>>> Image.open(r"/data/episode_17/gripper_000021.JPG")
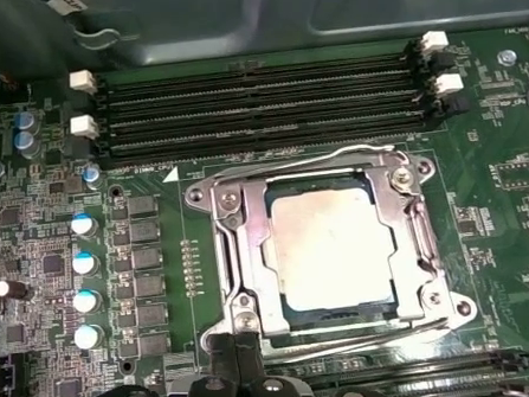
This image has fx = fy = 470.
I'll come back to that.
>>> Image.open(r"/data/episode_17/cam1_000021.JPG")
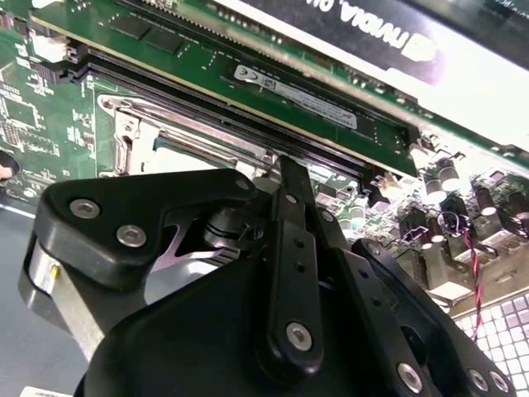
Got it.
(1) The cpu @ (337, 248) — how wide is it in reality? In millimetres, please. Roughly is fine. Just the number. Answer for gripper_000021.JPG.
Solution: 49
